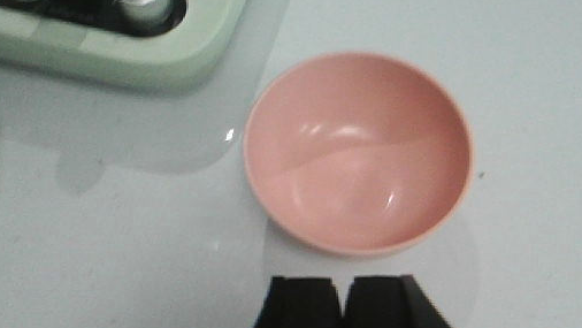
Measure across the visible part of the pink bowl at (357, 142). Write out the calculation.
Actual size ≈ 13.2 cm
Edge pixels: (244, 154), (471, 154)
Size in the image = 471 - 244 = 227 px
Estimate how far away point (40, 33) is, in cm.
35.1
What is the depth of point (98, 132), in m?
0.384
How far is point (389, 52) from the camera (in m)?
0.431
